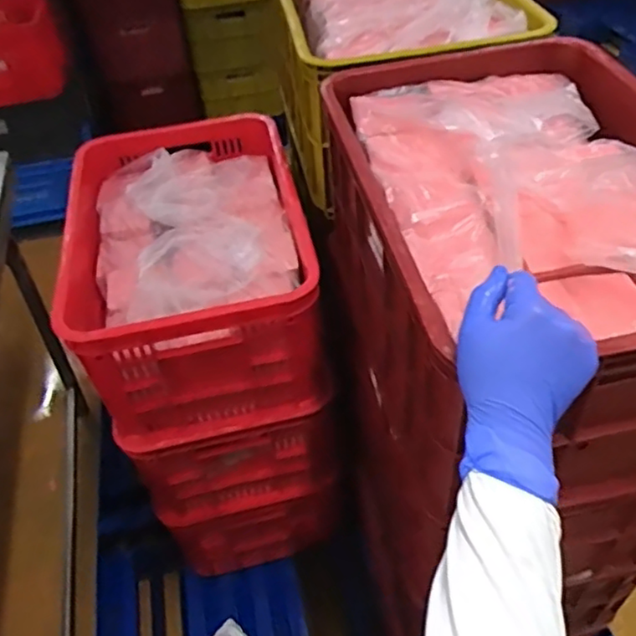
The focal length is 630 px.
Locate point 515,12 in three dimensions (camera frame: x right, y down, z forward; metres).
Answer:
(0.295, -0.455, 0.946)

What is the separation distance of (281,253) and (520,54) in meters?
0.439

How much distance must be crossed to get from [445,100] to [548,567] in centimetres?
55.4

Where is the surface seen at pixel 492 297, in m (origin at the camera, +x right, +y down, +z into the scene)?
(0.126, -0.015, 0.457)

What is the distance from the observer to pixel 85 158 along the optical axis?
1.196 metres

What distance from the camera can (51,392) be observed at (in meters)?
2.328

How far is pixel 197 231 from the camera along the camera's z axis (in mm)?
1033

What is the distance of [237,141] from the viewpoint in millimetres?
1310

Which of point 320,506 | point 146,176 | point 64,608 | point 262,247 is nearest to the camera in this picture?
point 262,247

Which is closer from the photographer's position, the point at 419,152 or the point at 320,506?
the point at 419,152

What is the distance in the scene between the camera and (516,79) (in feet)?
2.774

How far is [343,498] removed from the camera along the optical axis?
130.5 cm

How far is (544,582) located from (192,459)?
0.774m

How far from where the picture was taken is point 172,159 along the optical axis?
3.813 feet

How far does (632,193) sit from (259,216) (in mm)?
633

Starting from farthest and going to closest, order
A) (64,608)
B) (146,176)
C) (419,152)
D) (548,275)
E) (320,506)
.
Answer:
(64,608) → (320,506) → (146,176) → (419,152) → (548,275)

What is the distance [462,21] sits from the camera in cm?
95.5

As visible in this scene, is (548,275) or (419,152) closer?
(548,275)

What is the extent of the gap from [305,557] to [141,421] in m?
0.592

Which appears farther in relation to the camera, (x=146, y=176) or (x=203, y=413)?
(x=146, y=176)

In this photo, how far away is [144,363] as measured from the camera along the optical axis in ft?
2.942

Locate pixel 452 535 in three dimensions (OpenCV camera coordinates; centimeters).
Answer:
(8.6, 13.9, 40.5)

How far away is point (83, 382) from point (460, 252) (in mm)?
1598
